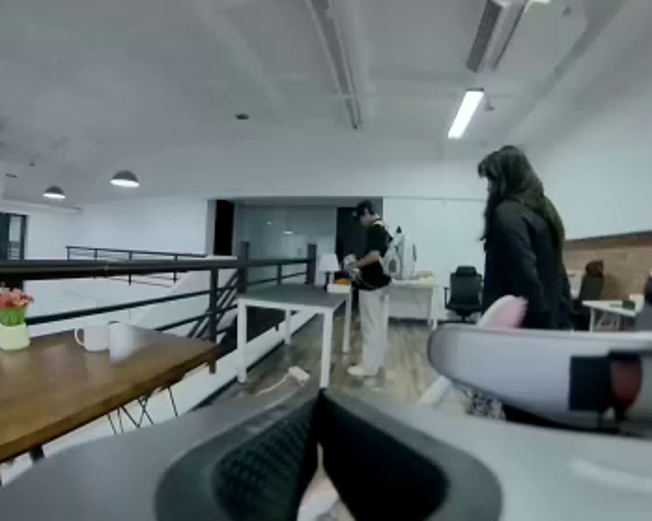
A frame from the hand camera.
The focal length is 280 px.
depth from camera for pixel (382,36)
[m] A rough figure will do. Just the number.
2.5
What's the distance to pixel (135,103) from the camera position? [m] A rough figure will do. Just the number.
3.7
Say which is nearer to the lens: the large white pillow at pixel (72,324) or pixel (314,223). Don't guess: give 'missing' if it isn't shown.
missing
